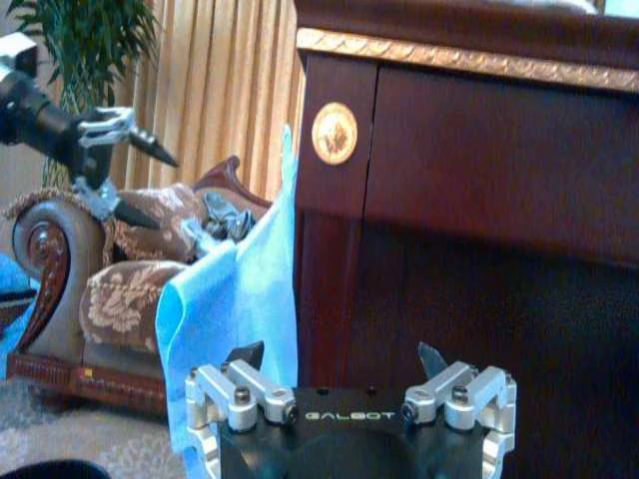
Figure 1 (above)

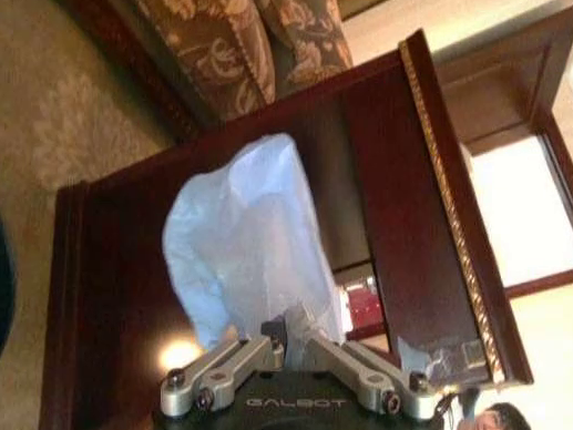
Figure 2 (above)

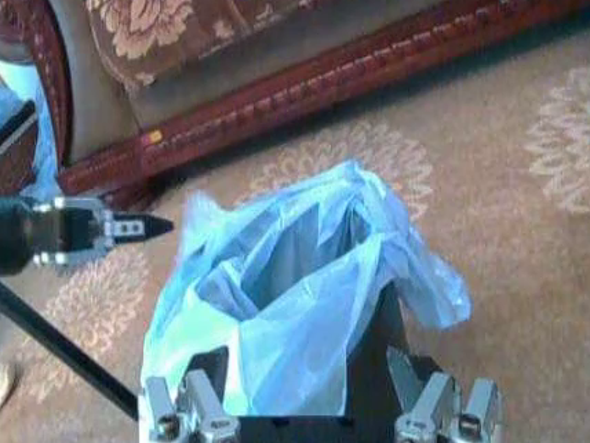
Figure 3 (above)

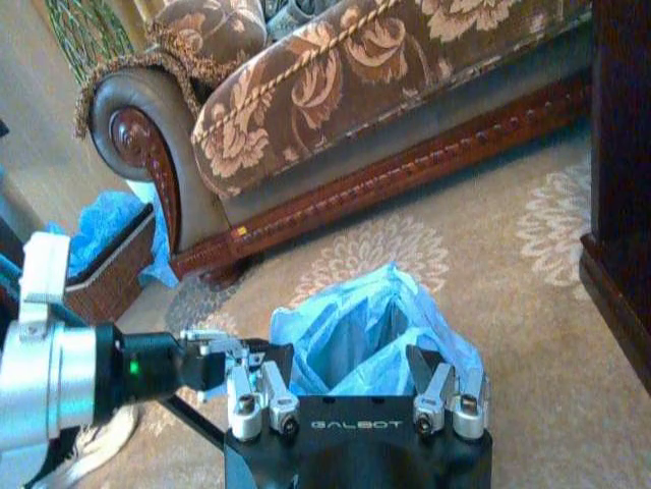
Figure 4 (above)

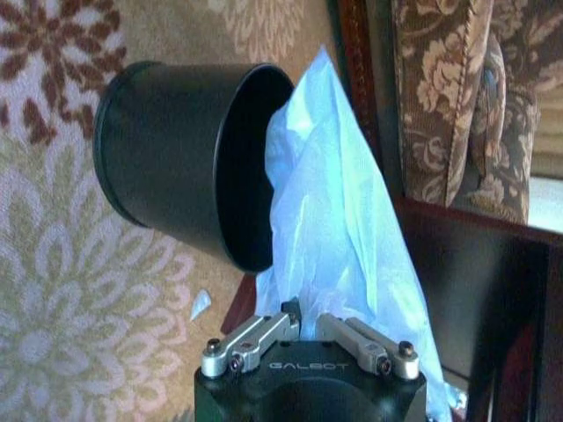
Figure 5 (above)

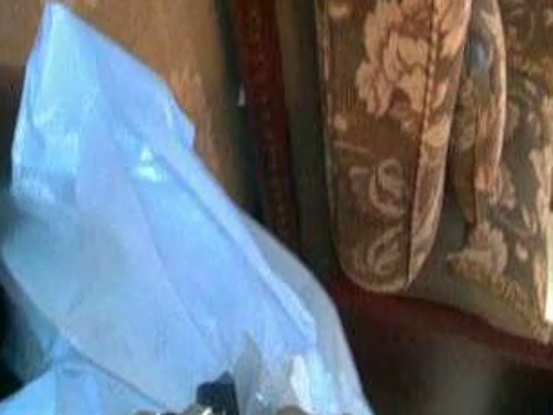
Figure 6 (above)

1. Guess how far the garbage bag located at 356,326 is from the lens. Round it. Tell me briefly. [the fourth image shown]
Around 42cm.
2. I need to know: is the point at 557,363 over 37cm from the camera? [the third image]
Yep.
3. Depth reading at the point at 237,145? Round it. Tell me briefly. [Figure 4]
Around 87cm.
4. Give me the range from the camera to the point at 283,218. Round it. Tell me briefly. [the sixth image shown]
Approximately 141cm.
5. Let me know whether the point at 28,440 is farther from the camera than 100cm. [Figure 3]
Nope.
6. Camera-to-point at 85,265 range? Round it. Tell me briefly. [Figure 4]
Its depth is about 136cm.
